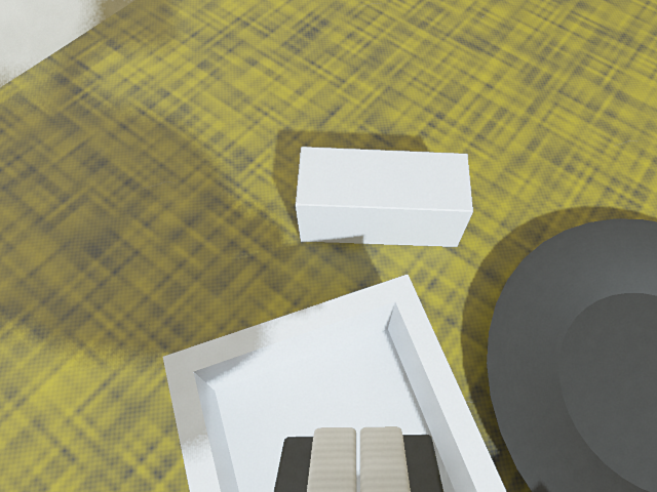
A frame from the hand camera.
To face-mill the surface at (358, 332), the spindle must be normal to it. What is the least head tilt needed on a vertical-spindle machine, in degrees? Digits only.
90

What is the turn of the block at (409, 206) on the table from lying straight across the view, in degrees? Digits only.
3

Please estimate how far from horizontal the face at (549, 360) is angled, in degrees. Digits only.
28

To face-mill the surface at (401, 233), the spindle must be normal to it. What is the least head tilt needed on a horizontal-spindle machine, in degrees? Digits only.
0

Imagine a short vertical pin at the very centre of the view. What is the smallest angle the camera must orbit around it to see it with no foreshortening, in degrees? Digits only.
63

